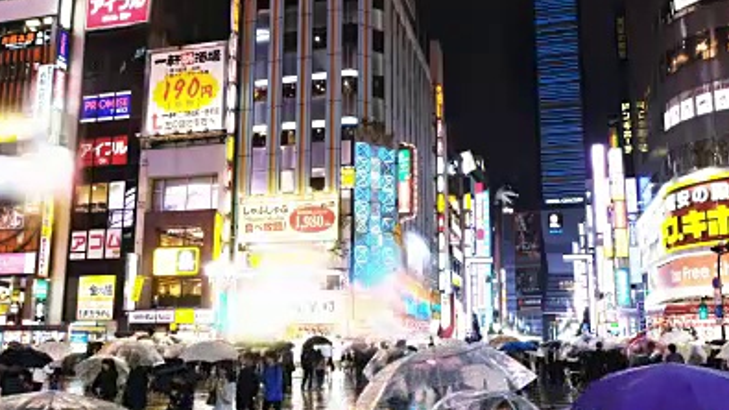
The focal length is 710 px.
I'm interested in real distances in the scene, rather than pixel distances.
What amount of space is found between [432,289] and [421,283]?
7768 millimetres

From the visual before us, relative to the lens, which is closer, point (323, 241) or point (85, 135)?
point (323, 241)

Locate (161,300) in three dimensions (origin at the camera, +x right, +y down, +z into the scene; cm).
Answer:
(-1603, 757, 5682)

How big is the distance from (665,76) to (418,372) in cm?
4274

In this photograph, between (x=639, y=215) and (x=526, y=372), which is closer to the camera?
(x=526, y=372)

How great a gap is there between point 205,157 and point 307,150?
8.70 m

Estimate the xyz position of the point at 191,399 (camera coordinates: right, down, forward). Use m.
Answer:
(-2.96, 3.34, 12.18)

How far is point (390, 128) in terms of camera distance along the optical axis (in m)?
57.6

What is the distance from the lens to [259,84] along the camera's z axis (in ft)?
190

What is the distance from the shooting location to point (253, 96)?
57.9m

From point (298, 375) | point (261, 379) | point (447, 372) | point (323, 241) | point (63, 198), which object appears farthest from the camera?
point (63, 198)

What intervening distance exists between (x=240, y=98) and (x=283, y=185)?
8436mm

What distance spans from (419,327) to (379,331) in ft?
43.7

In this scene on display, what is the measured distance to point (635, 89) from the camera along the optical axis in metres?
60.6

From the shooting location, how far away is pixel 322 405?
22.8 m

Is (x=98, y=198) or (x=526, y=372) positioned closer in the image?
(x=526, y=372)

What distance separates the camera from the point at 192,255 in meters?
56.1

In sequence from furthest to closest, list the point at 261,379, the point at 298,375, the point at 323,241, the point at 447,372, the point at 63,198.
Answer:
the point at 63,198
the point at 323,241
the point at 298,375
the point at 261,379
the point at 447,372

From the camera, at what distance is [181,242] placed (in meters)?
57.1

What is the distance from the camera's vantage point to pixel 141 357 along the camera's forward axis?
17.7 metres

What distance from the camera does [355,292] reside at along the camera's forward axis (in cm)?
4992

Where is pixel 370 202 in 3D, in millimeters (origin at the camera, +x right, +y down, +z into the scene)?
(426, -168, 51580)

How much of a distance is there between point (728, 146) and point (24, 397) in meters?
42.8
